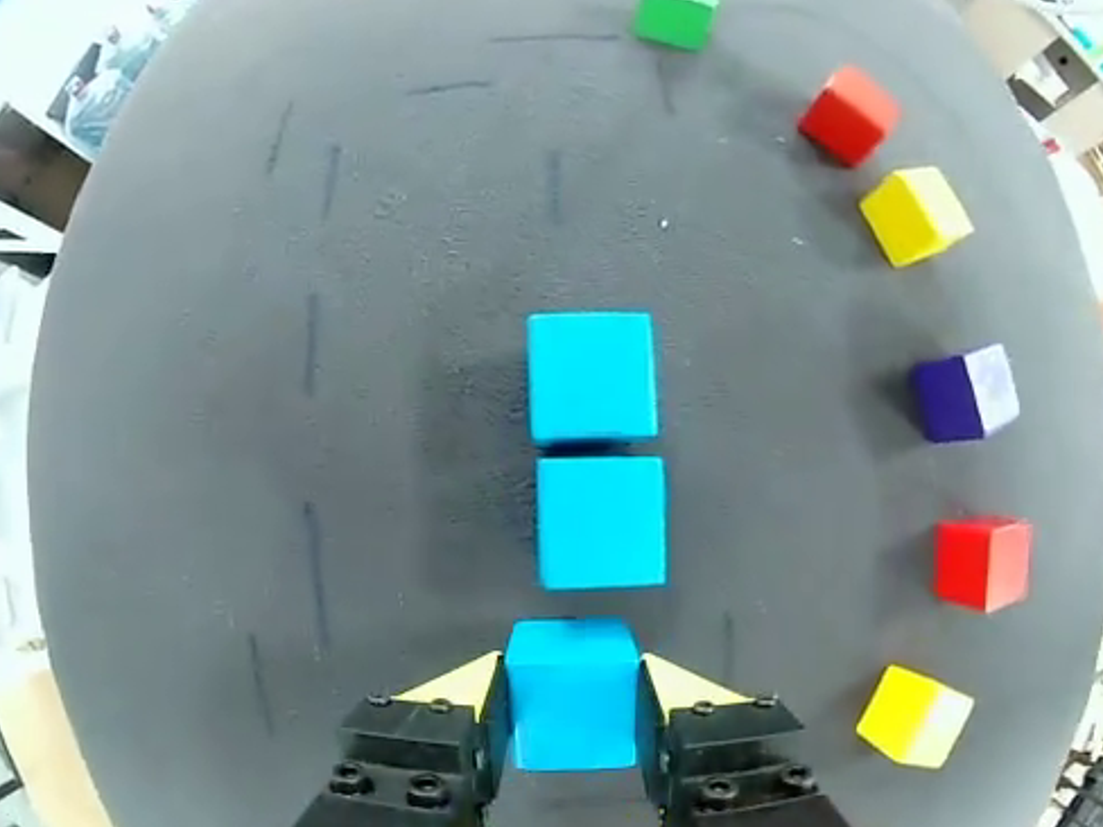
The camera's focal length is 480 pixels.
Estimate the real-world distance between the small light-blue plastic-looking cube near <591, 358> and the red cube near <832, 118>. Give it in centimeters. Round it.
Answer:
15 centimeters
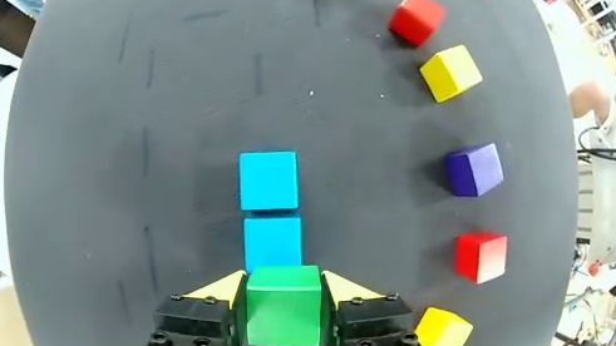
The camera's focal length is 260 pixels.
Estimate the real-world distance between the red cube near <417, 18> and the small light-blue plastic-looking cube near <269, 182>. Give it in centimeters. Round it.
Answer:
15 centimeters
